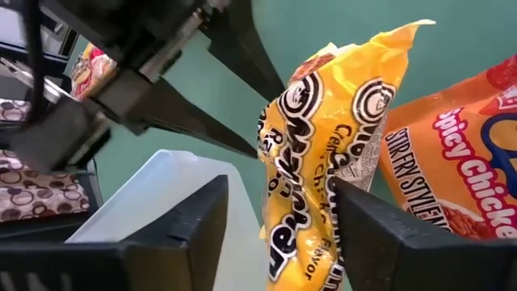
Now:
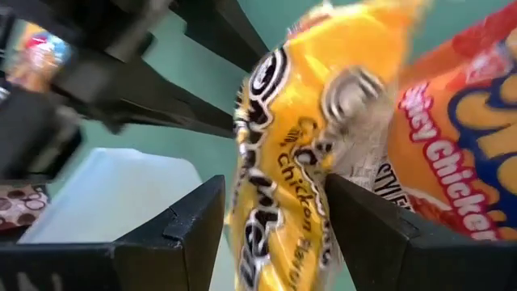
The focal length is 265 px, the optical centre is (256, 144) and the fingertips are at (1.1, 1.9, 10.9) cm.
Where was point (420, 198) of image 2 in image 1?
[453, 209]
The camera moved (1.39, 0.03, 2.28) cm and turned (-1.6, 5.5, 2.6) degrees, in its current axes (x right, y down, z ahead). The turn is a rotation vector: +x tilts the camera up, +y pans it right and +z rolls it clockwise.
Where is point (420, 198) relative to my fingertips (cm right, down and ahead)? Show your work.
In image 1: (453, 209)
Lens distortion: small
With the camera's turn undone = (453, 209) rotated by (1.6, -5.5, -2.6) degrees = (417, 190)
Parallax in y = 190 - 198 = -8 px, too small to triangulate
Depth ≈ 9.6 cm
Right of the camera = (x - centre x) · depth / focal length = (420 - 256) · 9.6 / 265 = 5.9 cm
Down from the camera = (y - centre y) · depth / focal length = (198 - 144) · 9.6 / 265 = 2.0 cm
Offset = (right, down, depth) - fingertips = (5.9, 2.0, 9.6) - (1.1, 1.9, 10.9) = (4.8, 0.1, -1.3) cm
Would closing now pinch that exact spot? maybe
